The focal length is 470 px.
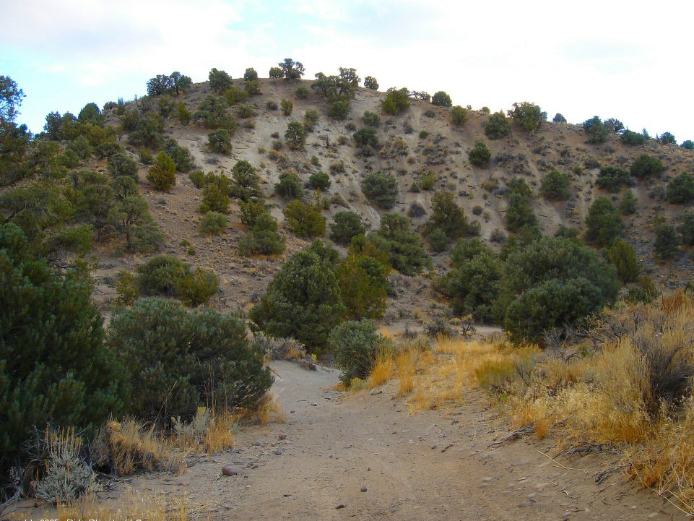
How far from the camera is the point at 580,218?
50.1 meters

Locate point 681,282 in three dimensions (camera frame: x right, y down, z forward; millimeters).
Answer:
(25766, 1720, 36724)

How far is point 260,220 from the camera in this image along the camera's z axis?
34000 millimetres

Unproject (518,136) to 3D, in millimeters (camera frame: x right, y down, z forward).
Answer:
(22128, -15976, 61239)

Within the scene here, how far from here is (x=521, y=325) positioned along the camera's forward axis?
12.8 m

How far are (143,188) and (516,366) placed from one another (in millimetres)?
35484

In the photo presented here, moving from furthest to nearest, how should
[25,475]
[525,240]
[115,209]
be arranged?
[525,240], [115,209], [25,475]

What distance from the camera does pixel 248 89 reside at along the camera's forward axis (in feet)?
207

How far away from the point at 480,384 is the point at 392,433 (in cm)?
170

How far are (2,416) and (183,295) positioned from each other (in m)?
20.8

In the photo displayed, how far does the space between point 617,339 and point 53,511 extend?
7930 millimetres

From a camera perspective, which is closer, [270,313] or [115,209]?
[270,313]

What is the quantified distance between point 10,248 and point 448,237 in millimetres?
45367

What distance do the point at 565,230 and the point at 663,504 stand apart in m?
46.1

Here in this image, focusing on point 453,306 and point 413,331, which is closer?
point 413,331

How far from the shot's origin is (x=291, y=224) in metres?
39.0

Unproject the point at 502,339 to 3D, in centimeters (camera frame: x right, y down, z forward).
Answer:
(480, 244, 1459)

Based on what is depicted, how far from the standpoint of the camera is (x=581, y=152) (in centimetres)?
5850

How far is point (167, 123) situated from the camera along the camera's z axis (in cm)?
5322

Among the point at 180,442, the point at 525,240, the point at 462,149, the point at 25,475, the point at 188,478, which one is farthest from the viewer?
the point at 462,149

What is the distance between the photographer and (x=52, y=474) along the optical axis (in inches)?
163

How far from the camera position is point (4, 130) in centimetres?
1399
